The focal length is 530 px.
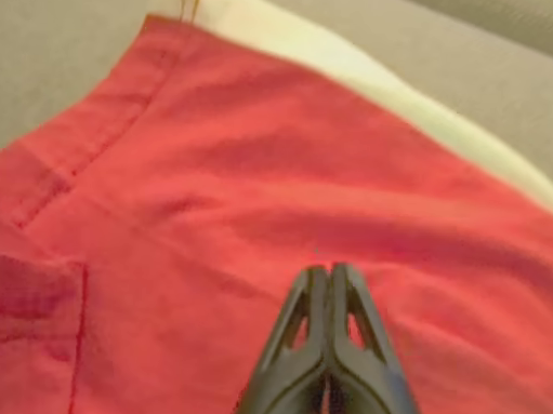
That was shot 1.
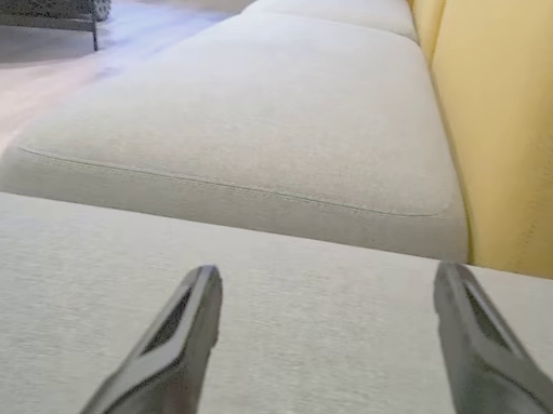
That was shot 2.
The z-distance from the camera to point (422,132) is 0.79 m.
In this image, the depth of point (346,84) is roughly 0.92 m.
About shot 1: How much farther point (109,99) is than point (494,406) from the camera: 0.06 m.
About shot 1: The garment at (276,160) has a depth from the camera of 0.14 m.
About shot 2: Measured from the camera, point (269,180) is 0.60 m away.
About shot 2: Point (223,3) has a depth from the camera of 3.82 m.
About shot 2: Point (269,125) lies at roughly 0.69 m from the camera.
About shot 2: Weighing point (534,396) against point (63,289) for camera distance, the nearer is point (534,396).
